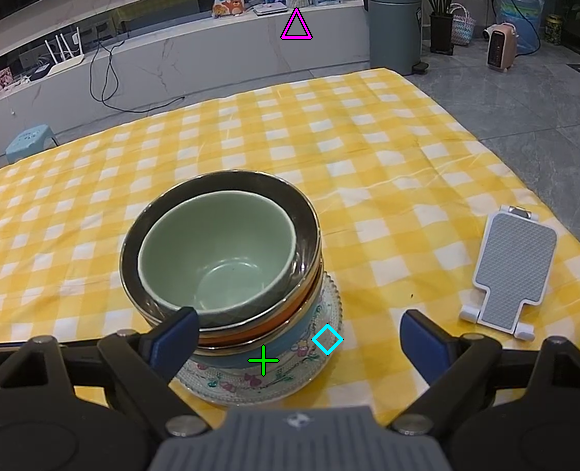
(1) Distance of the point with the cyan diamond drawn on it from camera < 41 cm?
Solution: yes
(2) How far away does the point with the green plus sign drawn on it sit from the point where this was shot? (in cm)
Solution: 23.3 cm
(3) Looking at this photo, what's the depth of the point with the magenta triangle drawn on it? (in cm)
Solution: 159.3 cm
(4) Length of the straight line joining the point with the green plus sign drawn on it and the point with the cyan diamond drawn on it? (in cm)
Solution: 6.0 cm
